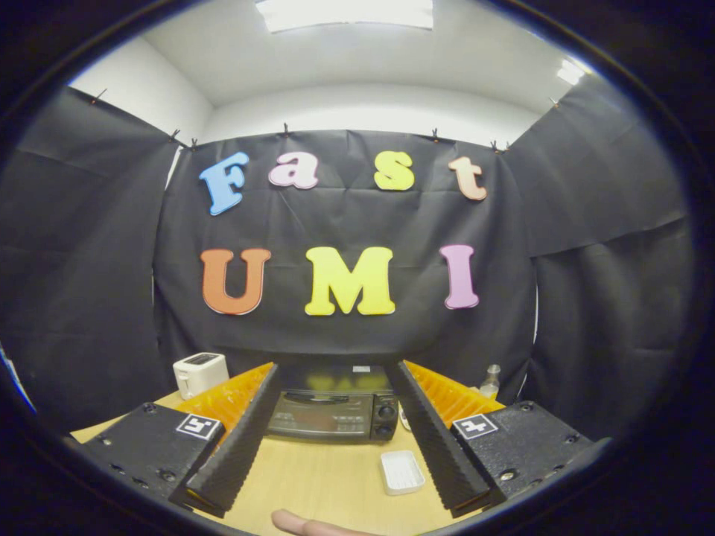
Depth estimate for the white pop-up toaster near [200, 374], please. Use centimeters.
55.5 cm
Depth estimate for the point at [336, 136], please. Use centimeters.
105.8 cm
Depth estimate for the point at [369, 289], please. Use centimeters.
92.9 cm
